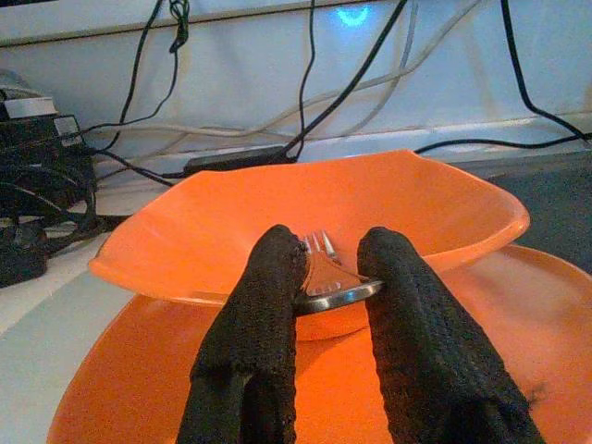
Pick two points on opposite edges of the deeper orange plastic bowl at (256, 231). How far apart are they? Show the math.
Real size ~ 18.9 cm
Edges: (97, 255), (509, 193)
Size in the image = sqrt((509 - 97)**2 + (255 - 193)**2) = 417 px
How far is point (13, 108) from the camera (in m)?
0.45
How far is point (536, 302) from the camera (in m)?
0.18
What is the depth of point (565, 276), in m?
0.19
